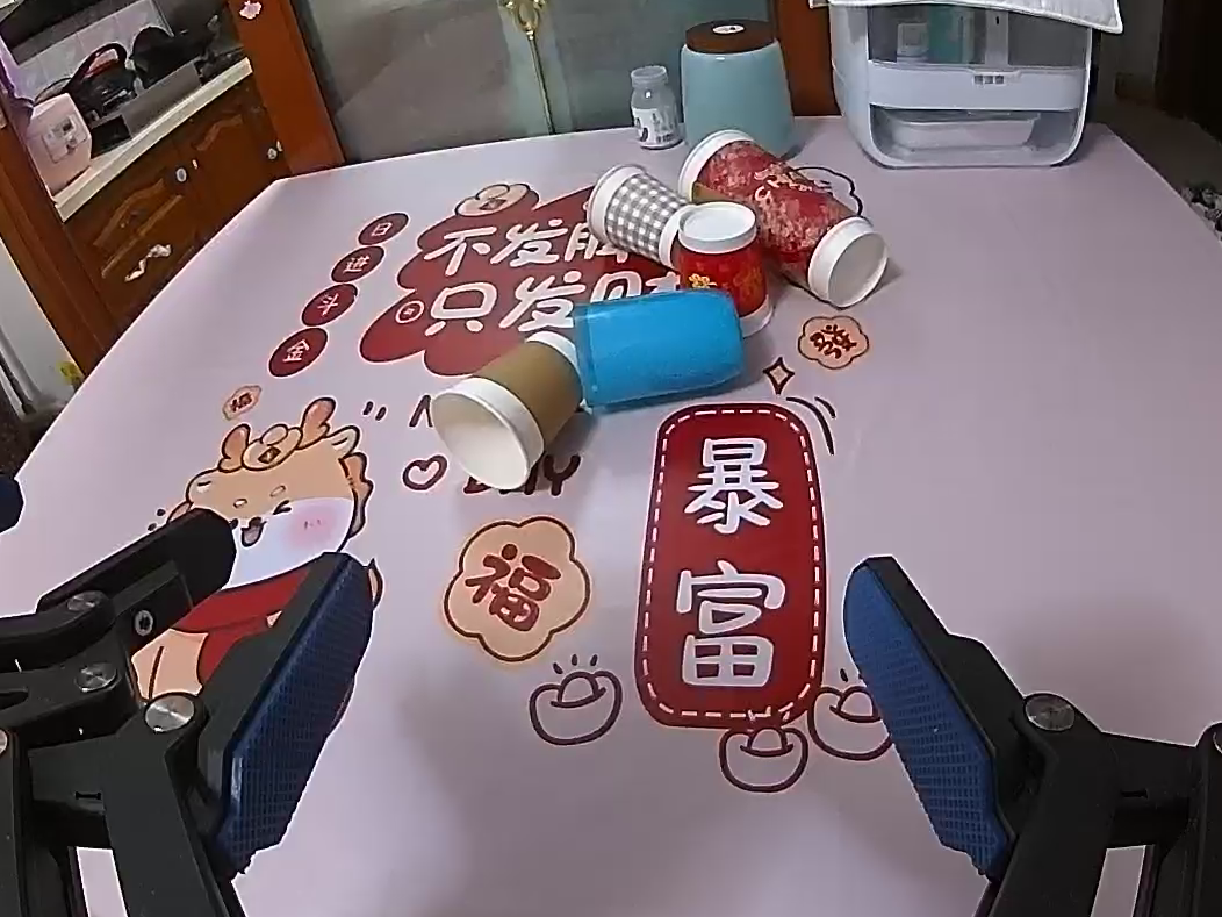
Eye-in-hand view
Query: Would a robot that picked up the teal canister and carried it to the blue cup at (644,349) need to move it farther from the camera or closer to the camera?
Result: closer
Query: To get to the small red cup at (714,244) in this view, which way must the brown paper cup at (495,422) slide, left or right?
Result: right
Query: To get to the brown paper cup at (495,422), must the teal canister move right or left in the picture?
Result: left
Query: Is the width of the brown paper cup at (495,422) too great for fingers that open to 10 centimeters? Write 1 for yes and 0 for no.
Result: 0
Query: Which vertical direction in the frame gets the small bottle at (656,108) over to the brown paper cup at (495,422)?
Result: down
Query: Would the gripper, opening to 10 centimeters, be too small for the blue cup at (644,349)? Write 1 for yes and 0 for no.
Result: 0
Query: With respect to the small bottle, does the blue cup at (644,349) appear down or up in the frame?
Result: down
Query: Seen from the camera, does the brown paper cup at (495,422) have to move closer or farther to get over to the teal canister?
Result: farther
